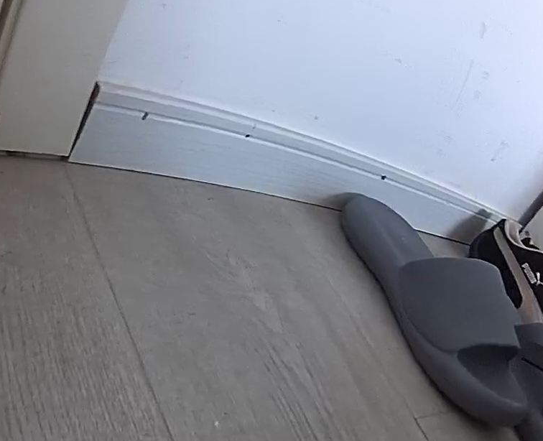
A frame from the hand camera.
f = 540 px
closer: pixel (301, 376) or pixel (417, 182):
Pixel (301, 376).
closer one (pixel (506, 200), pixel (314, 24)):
Pixel (314, 24).
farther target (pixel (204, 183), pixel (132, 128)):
Pixel (204, 183).
